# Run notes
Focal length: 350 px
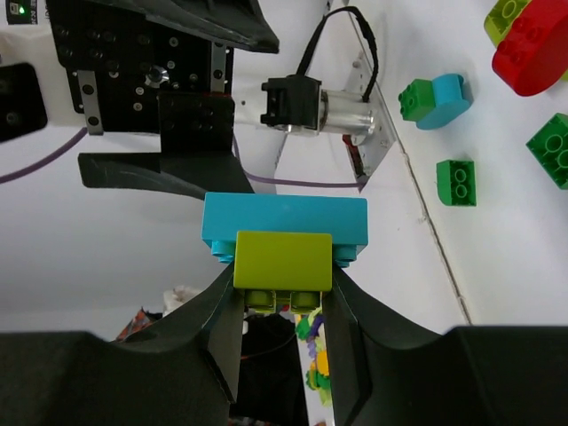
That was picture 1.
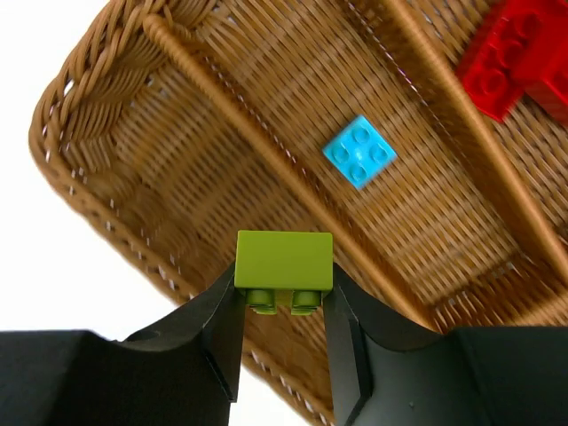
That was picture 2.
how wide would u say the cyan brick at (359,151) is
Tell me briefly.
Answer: Around 3.1 cm, I'd say.
